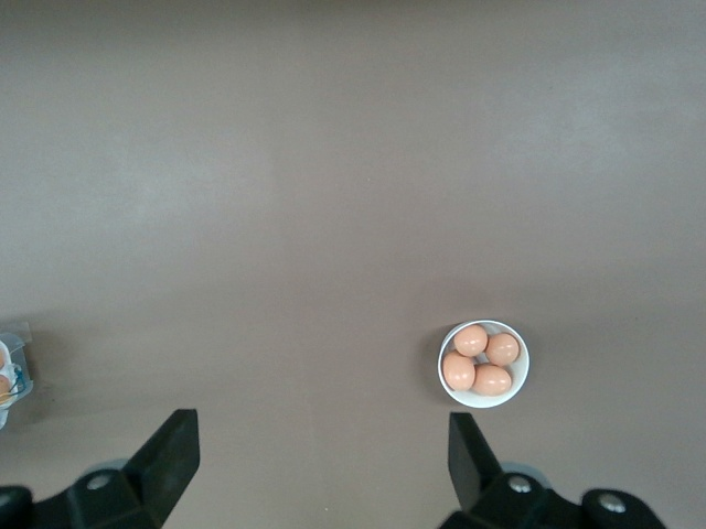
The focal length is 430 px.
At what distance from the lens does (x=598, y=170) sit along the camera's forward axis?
0.566 m

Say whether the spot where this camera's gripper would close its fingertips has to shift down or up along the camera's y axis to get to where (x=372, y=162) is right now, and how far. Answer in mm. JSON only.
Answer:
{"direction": "up", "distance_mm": 197}

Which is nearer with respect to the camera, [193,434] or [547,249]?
[193,434]

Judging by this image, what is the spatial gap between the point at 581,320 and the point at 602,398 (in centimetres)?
12.0

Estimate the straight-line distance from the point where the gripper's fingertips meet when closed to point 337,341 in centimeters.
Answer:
43.4

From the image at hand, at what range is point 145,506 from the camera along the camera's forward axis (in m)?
0.112

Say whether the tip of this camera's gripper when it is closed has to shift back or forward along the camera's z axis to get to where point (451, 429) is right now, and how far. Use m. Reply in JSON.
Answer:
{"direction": "back", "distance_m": 0.023}

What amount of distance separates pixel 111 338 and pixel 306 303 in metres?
0.280

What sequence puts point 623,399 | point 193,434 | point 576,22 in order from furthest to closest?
point 623,399, point 576,22, point 193,434

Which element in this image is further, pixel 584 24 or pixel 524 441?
pixel 524 441

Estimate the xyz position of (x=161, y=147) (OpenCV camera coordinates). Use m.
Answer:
(-0.258, -0.159, 0.564)

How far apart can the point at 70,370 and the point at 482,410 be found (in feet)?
1.937

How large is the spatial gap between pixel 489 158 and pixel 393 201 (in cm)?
13.9

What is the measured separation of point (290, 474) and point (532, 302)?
424mm

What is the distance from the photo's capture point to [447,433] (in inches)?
24.02

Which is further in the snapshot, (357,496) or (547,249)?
(357,496)

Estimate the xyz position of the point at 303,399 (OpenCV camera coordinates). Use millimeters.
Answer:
(-73, 189, 606)

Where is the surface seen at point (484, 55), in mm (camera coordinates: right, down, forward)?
(167, -273, 549)

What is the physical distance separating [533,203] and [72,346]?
67.0 cm

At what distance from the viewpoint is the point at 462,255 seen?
58.0cm

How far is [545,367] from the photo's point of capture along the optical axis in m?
0.598

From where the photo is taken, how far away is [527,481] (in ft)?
0.339

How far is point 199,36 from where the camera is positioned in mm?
547

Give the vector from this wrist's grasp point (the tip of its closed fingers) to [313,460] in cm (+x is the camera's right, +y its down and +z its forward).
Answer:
(-5.0, 22.2, 45.2)

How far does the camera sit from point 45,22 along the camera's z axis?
0.546 m

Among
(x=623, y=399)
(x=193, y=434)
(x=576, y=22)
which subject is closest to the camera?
(x=193, y=434)

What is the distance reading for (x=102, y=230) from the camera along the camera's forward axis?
578 millimetres
